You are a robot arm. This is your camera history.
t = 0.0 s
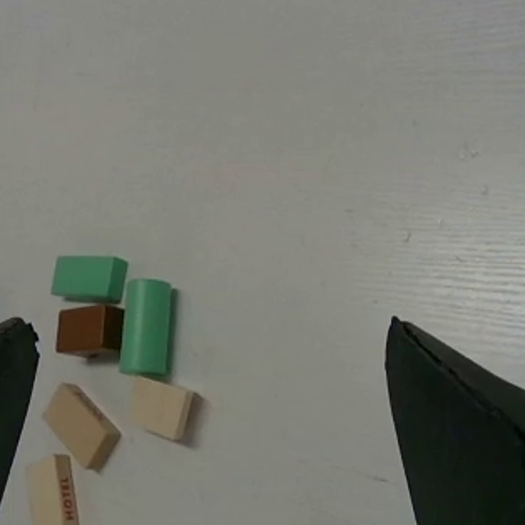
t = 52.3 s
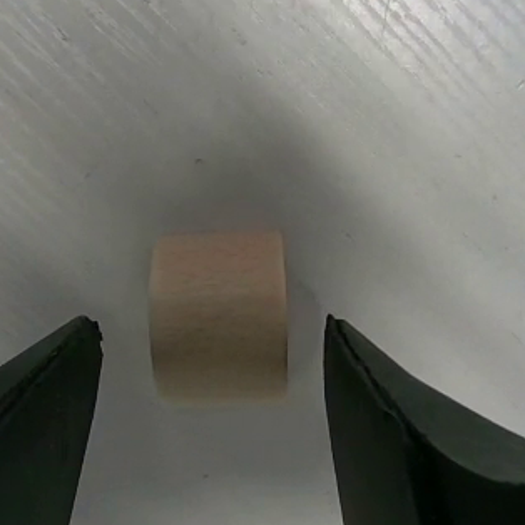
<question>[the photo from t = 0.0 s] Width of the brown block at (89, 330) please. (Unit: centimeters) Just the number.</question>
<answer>3.3</answer>
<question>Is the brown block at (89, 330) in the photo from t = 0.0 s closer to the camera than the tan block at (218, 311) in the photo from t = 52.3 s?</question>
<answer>no</answer>
